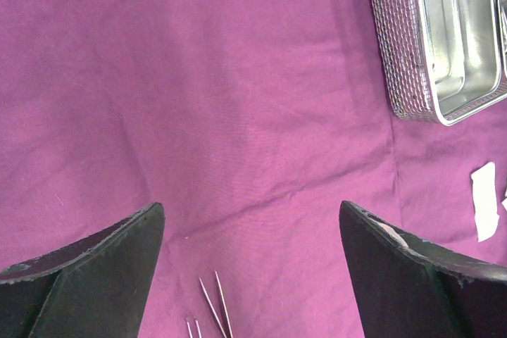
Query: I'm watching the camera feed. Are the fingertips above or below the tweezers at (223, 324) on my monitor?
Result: Above.
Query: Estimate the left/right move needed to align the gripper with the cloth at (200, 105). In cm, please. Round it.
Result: Left: 5 centimeters.
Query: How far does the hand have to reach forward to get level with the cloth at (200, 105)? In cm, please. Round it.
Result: ~15 centimeters.
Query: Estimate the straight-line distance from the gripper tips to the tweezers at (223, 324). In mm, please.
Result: ~234 millimeters.
